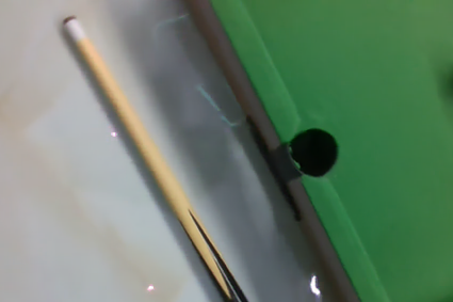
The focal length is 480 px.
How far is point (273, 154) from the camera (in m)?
0.326
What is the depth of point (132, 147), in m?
0.391
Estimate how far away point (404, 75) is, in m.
0.342
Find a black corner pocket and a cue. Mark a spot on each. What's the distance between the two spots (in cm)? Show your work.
Black corner pocket: pixel (312, 145), depth ≈ 35.1 cm
Cue: pixel (168, 183), depth ≈ 38.4 cm
Offset in the image plane ≈ 11.4 cm
Depth offset = 38.4 - 35.1 = 3.3 cm
Distance = √(offset in the image plane² + depth offset²) = √(11.4² + 3.3²) = 11.9 cm
